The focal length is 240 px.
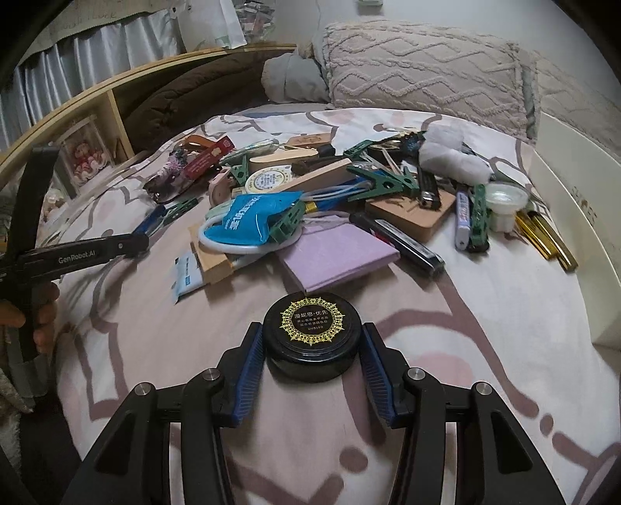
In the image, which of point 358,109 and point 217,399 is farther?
point 358,109

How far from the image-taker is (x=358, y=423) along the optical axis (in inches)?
3.49

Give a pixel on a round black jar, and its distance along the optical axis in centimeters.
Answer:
(311,330), 10.7 centimeters

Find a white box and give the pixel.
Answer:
(575, 218)

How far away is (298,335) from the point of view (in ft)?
0.348

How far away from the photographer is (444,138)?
7.10 inches

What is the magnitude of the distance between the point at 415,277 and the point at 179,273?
0.177 m

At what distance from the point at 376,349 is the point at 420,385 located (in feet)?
0.090

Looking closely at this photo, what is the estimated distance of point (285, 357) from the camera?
98mm

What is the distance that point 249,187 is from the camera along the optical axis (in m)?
0.230

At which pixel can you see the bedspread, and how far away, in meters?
(485, 311), 0.119 meters

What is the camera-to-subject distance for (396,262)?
15.9 cm

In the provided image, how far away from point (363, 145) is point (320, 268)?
203 mm

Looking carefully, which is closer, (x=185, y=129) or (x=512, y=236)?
(x=512, y=236)

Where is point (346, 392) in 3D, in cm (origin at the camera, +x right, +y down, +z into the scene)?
(1.6, 5.8, 10.1)

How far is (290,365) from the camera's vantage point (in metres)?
0.099

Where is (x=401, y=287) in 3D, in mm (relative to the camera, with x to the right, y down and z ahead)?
(55, 13, 143)

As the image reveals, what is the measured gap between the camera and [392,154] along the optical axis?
0.256 meters

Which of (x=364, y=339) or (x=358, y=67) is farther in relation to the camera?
(x=358, y=67)

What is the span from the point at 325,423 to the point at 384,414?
0.112 ft
